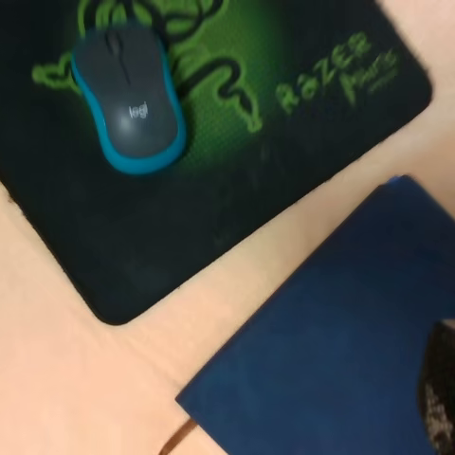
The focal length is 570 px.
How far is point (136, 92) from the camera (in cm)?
34.4
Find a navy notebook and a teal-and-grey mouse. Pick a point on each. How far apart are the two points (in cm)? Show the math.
Navy notebook: at (341, 352), depth: about 37.2 cm
Teal-and-grey mouse: at (130, 100), depth: about 34.3 cm
Difference in the image plane: about 20.6 cm
Depth difference = 37.2 - 34.3 = 2.9 cm
Total distance = sqrt(difference in the image plane^2 + depth difference^2) = sqrt(20.6^2 + 2.9^2) = 20.8 cm
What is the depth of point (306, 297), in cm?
37.7
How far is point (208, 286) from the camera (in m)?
0.388
